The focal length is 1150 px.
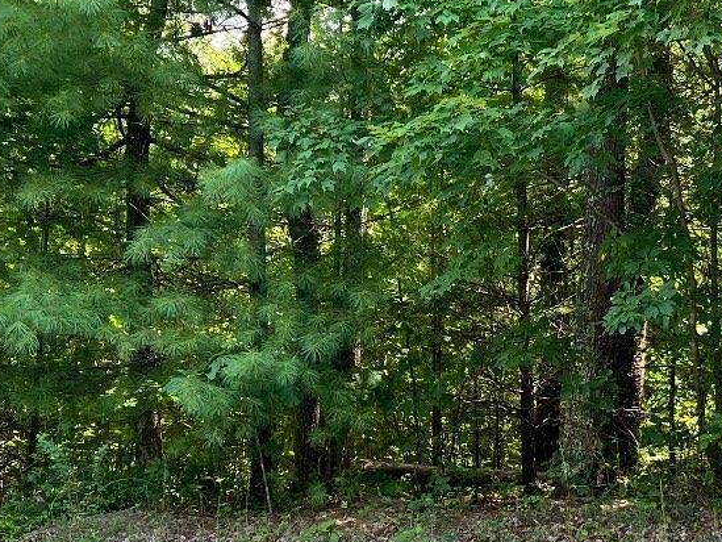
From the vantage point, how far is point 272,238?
11829mm

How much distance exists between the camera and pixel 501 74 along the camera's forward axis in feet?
30.0

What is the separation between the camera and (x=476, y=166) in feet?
31.1

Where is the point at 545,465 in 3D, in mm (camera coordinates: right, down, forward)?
(1911, 2007, 11638)

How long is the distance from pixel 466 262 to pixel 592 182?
1.43 m

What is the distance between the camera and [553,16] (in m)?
8.56

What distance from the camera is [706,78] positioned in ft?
35.0

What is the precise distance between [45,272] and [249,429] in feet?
7.71

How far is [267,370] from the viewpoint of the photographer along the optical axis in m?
10.1

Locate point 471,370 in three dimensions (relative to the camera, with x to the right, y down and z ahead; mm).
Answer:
(1109, 995, 11329)

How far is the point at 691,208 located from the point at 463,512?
346 cm

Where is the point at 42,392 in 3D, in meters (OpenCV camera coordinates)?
(-3.16, 1.25, 11.84)

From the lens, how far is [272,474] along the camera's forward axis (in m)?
11.9

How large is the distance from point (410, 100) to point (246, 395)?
2.98 m

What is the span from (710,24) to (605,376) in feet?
11.6

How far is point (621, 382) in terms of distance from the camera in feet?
35.3

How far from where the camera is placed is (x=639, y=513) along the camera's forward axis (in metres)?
9.43

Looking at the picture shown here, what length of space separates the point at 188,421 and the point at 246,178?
164 inches
